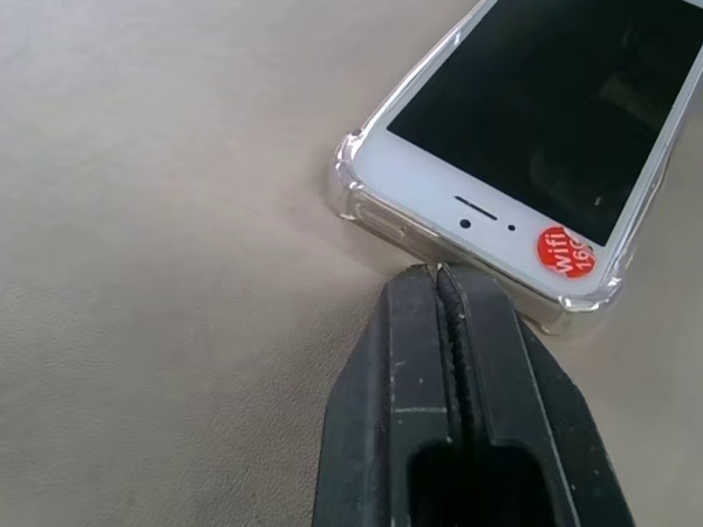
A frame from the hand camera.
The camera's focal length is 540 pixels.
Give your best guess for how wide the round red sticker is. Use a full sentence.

Width-wise, the round red sticker comes in at 1.1 centimeters.

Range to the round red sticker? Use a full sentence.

The round red sticker is at a depth of 10.0 centimeters.

